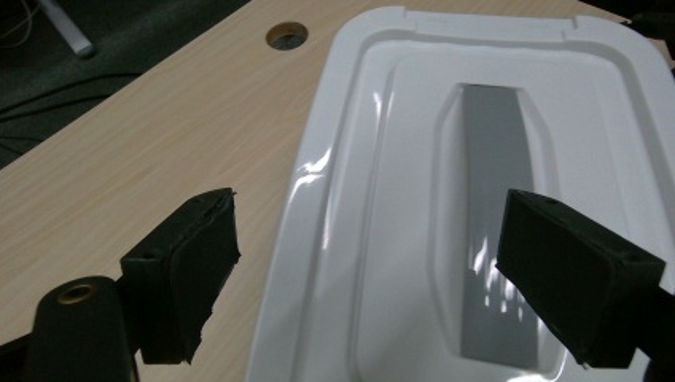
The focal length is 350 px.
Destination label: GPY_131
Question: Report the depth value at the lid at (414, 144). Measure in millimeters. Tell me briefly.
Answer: I'd say 184 mm.

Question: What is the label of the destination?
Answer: The destination label is GPY_131.

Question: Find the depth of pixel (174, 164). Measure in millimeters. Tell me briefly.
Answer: Its depth is about 326 mm.

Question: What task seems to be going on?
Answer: Possibly reaching for a plastic lid

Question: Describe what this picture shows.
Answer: Two black gripper fingers are held above a light wooden table with a white plastic lid that has a grey strip down its middle.

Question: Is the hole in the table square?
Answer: No, it's round.

